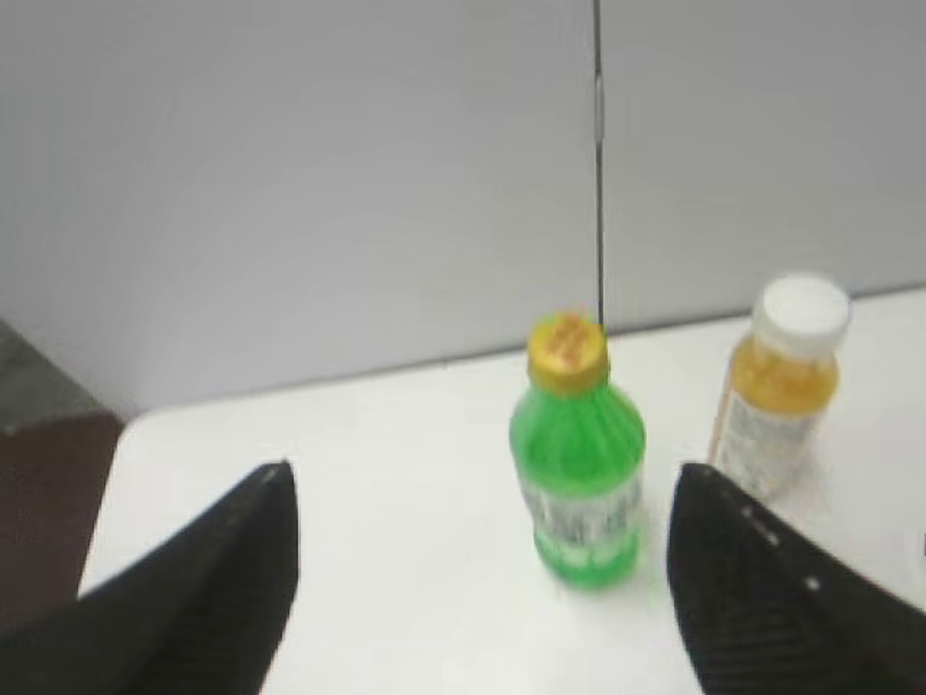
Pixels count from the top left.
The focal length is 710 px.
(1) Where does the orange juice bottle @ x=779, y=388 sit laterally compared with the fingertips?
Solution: 0.153 meters right, roughly.
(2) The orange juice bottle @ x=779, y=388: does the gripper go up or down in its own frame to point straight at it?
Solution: In the gripper's frame, the vertical direction toward the orange juice bottle @ x=779, y=388 is down.
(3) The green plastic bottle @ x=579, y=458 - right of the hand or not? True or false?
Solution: true
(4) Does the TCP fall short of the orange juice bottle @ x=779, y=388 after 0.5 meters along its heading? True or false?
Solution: false
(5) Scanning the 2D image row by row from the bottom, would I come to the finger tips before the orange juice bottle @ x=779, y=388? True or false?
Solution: True.
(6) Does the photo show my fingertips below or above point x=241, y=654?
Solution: In the photo, the fingertips are above point x=241, y=654.
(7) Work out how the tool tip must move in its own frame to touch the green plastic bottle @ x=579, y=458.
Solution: Move 0.046 meters right, 0.089 meters down and 0.168 meters forward.
